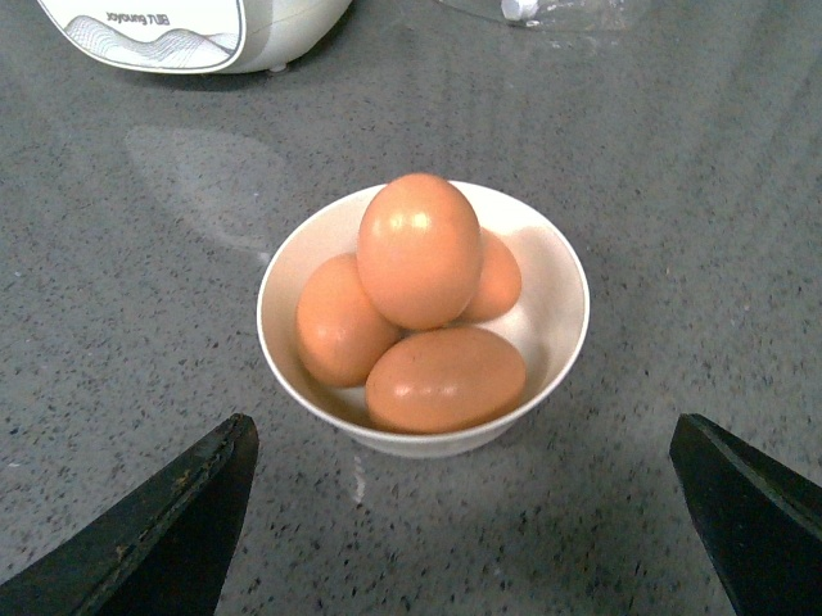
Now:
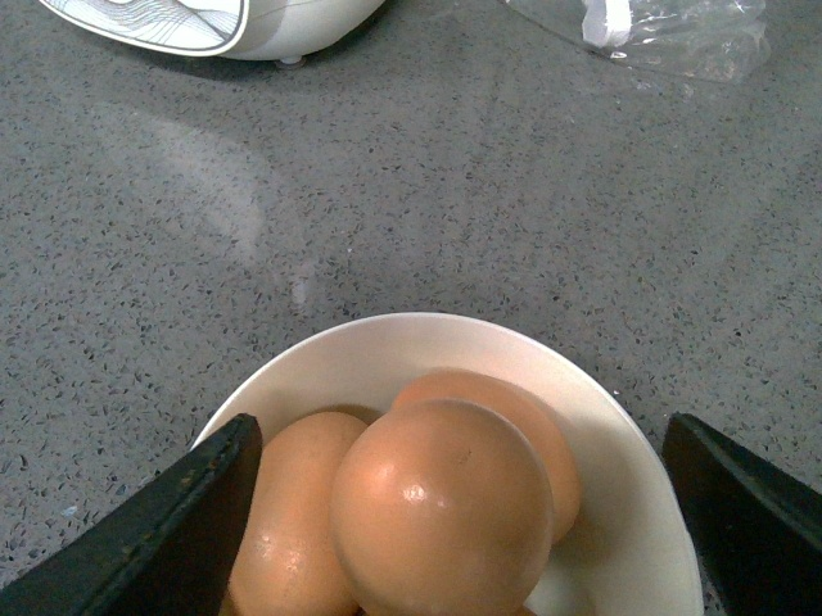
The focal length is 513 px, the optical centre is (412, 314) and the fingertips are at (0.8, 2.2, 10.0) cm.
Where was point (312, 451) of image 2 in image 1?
[338, 276]
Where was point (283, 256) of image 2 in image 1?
[298, 195]
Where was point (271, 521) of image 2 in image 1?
[321, 317]
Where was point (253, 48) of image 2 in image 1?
[251, 59]
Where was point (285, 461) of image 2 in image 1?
[320, 289]
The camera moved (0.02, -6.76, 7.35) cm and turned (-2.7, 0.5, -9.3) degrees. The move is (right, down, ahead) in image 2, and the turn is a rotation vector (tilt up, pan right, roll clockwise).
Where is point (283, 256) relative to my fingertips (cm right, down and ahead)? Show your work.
In image 1: (298, 195)
Lens distortion: small
With the camera's turn undone = (298, 195) rotated by (2.7, -0.5, 9.3) degrees = (315, 152)
Disparity in y = 152 - 256 = -104 px
Pixels from centre = 152 - 314 = -162 px
Depth = (focal length × move down - pixels from centre × move ahead) / disparity = (513 × (-6.76) - (-162) × 7.35) / (-104) = (-3467.88 - (-1190.7)) / (-104) = -2277.18 / (-104) = 21.9 cm
Right of the camera = (x - centre x) × depth / focal length = (283 - 412) × 21.9 / 513 = -5.5 cm
Down from the camera = (y - centre y) × depth / focal length = (256 - 314) × 21.9 / 513 = -2.5 cm
Offset = (right, down, depth) - fingertips = (-5.5, -2.5, 21.9) - (0.8, 2.2, 10.0) = (-6.3, -4.7, 11.9) cm
Between the fingers? no
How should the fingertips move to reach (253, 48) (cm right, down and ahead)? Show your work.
In image 1: (251, 59)
Lens distortion: small
With the camera's turn undone = (251, 59) rotated by (2.7, -0.5, 9.3) degrees = (288, 4)
Disparity in y = 4 - 48 = -44 px
Pixels from centre = 4 - 314 = -310 px
Depth = (focal length × move down - pixels from centre × move ahead) / disparity = (513 × (-6.76) - (-310) × 7.35) / (-44) = (-3467.88 - (-2278.5)) / (-44) = -1189.38 / (-44) = 27.0 cm
Right of the camera ≈ -8.4 cm
Down from the camera ≈ -14.2 cm
Offset = (right, down, depth) - fingertips = (-8.4, -14.2, 27.0) - (0.8, 2.2, 10.0) = (-9.2, -16.4, 17.0) cm
Between the fingers? no
